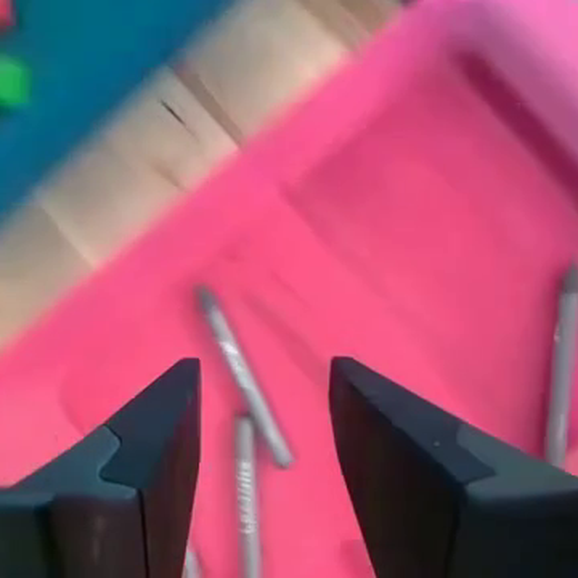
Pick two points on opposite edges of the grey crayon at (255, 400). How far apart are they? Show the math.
Real size ≈ 8.7 cm
Edges: (200, 286), (286, 465)
Size in the image = √((286 − 200)² + (465 − 286)²) = 199 px
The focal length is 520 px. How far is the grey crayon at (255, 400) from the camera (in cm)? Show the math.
Depth = focal length × real size ÷ size in the image = 520 × 8.7 ÷ 199 = 22.7 cm
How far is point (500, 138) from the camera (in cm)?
22.5
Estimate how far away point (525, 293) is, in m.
0.223
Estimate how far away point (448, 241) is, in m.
0.227
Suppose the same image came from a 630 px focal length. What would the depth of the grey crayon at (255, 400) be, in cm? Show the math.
Depth = focal length × real size ÷ size in the image = 630 × 8.7 ÷ 199 = 27.5 cm
